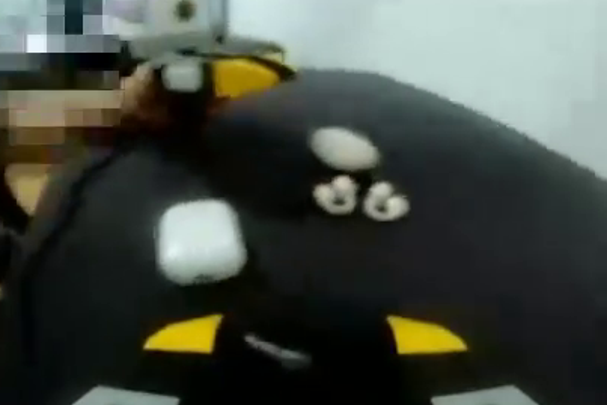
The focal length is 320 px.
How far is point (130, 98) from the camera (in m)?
0.298
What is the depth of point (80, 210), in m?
0.195
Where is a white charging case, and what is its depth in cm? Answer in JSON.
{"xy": [199, 241], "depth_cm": 15.7}
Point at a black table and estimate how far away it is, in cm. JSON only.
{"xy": [547, 264], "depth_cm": 17.8}
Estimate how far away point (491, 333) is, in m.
0.131
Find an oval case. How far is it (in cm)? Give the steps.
Location: (344, 148)
Opposite edges: (312, 149), (377, 149)
Span in the image = 377 - 312 = 65 px
Physical span ~ 5.8 cm
Distance = focal length * physical span / span in the image = 320 * 5.8 / 65 = 28.6 cm
